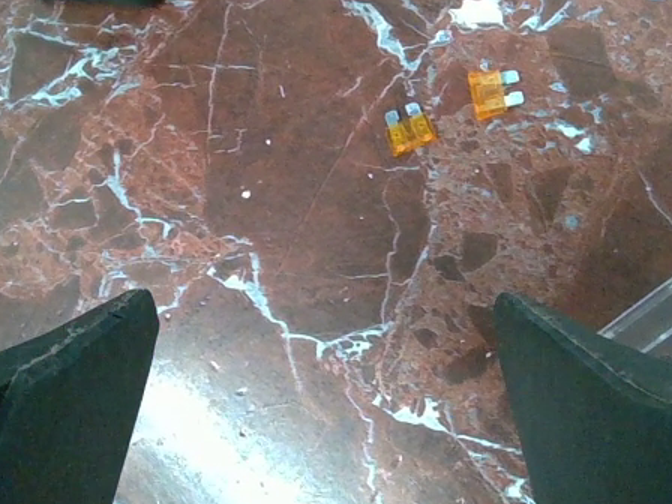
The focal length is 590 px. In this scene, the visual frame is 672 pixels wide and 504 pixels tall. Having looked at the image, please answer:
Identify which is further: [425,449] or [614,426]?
[425,449]

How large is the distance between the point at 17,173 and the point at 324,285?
0.170 meters

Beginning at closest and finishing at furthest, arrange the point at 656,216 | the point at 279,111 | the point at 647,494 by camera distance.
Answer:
the point at 647,494, the point at 656,216, the point at 279,111

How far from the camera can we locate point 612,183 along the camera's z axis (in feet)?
0.707

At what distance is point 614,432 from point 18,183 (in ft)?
0.945

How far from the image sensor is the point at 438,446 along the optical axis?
0.717 feet

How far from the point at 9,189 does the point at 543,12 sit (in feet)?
0.852

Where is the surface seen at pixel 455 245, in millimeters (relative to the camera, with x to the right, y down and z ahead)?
(46, -3, 227)

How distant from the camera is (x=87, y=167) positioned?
0.277 meters

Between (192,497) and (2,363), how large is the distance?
16.7 centimetres

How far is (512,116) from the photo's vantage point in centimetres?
22.8

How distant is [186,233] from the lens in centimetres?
25.8

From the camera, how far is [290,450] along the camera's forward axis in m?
0.233

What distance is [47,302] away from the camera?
273 mm

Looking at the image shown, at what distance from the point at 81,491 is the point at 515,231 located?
17.0 cm

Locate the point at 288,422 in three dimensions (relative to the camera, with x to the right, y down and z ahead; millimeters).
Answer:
(-19, 67, 234)

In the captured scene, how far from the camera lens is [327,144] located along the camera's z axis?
0.247 metres

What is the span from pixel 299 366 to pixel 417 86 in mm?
124

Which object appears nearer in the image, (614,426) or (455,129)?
(614,426)

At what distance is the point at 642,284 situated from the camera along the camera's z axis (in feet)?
0.683

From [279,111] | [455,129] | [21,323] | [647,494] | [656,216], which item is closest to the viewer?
[647,494]

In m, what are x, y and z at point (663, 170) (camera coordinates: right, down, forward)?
(0.118, -0.030, 0.211)
